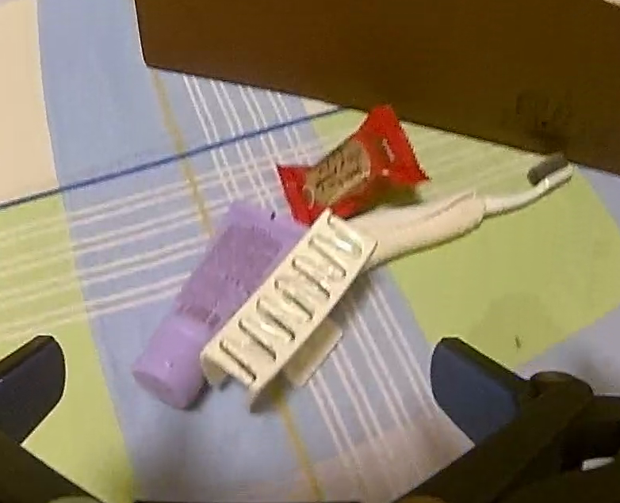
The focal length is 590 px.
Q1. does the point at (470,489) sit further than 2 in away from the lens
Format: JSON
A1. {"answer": true}

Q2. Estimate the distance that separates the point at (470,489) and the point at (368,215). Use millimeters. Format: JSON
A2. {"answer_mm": 224}

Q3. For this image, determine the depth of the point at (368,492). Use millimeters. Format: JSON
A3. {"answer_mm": 239}

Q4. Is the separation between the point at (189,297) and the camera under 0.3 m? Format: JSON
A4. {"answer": true}

